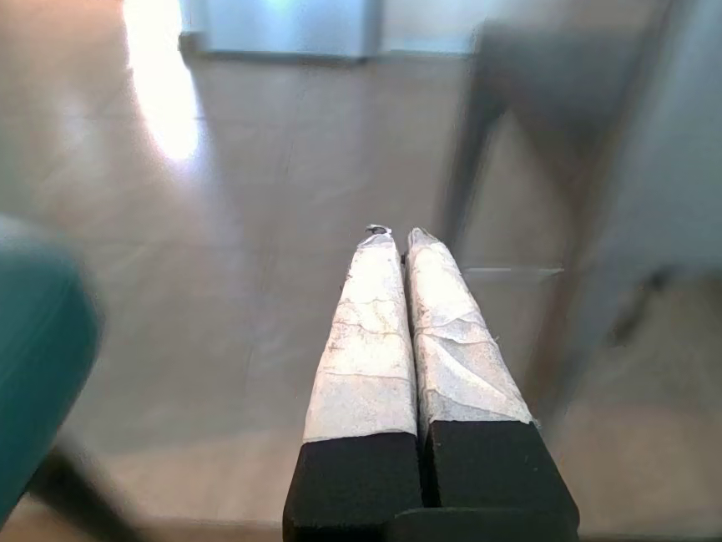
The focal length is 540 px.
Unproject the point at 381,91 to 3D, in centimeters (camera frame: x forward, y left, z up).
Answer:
(183.4, -6.9, 60.2)

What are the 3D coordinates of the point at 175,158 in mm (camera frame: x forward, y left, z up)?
(1464, 503, 305)

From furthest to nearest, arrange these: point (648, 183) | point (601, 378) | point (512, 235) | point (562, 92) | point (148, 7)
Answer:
point (148, 7), point (512, 235), point (601, 378), point (562, 92), point (648, 183)

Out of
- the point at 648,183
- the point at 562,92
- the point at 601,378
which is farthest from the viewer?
the point at 601,378

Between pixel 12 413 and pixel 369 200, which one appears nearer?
pixel 12 413

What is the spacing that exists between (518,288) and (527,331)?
123 mm

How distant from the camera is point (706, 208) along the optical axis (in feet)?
1.164

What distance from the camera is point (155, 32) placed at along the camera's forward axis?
2120 millimetres

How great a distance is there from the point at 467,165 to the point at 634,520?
0.574 meters

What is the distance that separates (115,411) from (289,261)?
0.465m

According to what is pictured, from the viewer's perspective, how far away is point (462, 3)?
198.7 cm

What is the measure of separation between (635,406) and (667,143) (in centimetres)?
75.7

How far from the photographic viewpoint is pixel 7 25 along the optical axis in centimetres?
209.1

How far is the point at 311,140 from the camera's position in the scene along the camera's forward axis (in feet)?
5.172

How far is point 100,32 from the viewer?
6.847 feet

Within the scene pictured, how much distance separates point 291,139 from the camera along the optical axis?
62.12 inches

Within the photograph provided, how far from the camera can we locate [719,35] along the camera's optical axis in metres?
0.284

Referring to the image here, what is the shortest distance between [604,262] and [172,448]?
0.704 metres

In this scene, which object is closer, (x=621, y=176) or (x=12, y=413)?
(x=12, y=413)

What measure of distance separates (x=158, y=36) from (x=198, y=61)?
306mm

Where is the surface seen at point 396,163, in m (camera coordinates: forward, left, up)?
(1.512, -0.098, 0.297)

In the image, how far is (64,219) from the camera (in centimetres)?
123.9

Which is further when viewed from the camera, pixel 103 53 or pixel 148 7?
pixel 148 7
